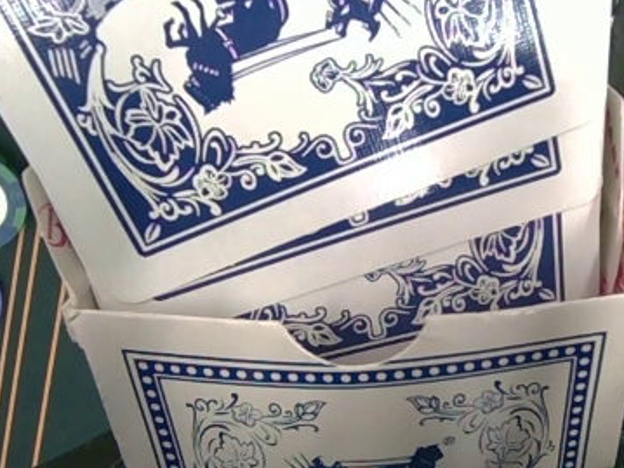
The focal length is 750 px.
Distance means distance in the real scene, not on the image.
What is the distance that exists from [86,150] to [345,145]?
27mm

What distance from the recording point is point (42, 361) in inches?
13.52

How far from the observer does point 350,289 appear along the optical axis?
3.52 inches

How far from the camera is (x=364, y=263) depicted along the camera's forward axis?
0.290 feet

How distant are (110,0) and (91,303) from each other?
0.033 m

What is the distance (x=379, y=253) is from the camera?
8.8cm

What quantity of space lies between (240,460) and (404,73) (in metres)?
0.049

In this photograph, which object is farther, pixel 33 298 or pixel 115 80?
pixel 33 298

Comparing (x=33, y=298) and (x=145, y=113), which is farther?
(x=33, y=298)

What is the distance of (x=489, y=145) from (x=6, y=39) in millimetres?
51

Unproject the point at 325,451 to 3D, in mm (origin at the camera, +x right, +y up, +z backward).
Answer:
(2, -26, -88)

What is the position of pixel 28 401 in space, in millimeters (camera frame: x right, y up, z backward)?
(-122, -74, -347)

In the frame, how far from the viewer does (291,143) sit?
3.27 inches

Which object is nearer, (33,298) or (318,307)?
(318,307)

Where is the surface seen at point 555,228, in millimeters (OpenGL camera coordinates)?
(30, 1, -88)

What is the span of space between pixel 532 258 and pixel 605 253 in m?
0.010

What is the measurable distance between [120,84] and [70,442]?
306mm

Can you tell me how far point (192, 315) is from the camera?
8.9 cm

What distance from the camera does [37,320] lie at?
33.9cm

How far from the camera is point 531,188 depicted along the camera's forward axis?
0.086m

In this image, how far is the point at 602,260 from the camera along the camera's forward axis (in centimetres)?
9.1
